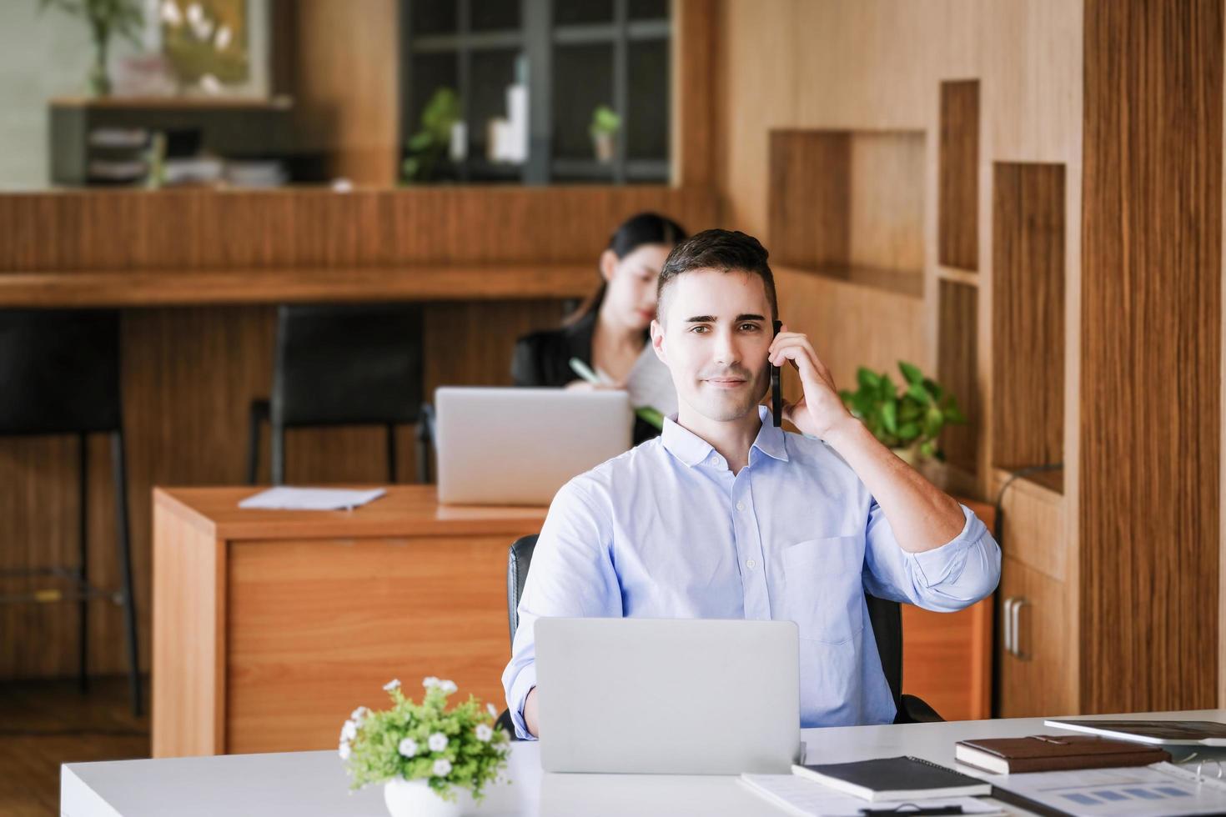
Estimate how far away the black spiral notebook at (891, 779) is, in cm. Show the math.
Edge pixels: (792, 767), (990, 792)
True size ≈ 20.6 cm
Size in pixels = √((990 - 792)² + (792 - 767)²) = 200 px
Focal length ≈ 2920 px
Distance from the camera = focal length × true size / size in pixels = 2920 × 20.6 / 200 = 300.8 cm
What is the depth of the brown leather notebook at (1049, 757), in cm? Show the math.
Edge pixels: (955, 760), (1161, 747)
True size ≈ 22.4 cm
Size in pixels = √((1161 - 955)² + (760 - 747)²) = 206 px
Distance from the camera = focal length × true size / size in pixels = 2920 × 22.4 / 206 = 317.5 cm
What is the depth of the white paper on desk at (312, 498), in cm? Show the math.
Edge pixels: (246, 497), (374, 500)
True size ≈ 26.9 cm
Size in pixels = √((374 - 246)² + (500 - 497)²) = 128 px
Distance from the camera = focal length × true size / size in pixels = 2920 × 26.9 / 128 = 613.7 cm
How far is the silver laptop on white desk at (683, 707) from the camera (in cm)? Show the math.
Edge pixels: (535, 697), (798, 697)
True size ≈ 27.4 cm
Size in pixels = 798 - 535 = 263 px
Distance from the camera = focal length × true size / size in pixels = 2920 × 27.4 / 263 = 304.2 cm
